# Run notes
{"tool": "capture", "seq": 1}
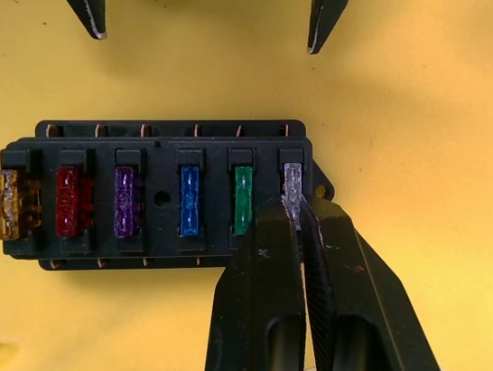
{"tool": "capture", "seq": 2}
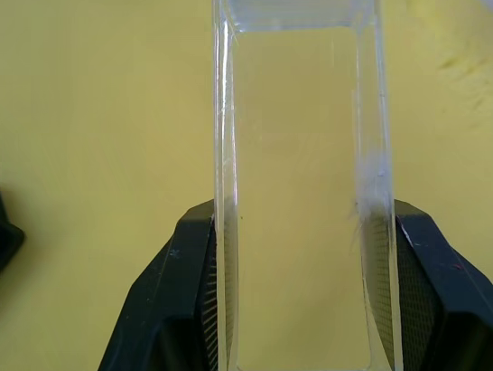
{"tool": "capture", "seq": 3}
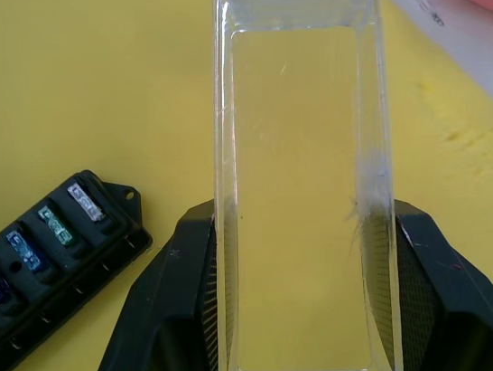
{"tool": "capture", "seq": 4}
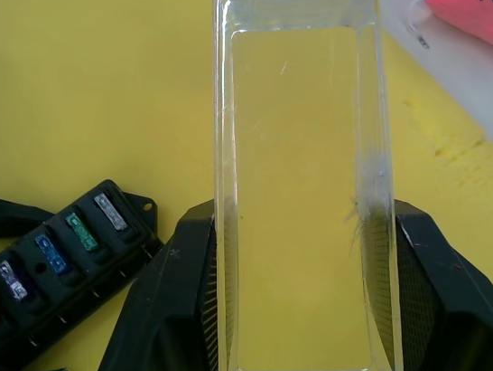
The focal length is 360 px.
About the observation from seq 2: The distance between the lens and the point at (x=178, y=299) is 0.06 metres.
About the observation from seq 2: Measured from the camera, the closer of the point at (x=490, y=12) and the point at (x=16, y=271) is the point at (x=16, y=271).
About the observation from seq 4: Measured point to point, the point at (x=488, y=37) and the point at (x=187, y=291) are 0.34 metres apart.
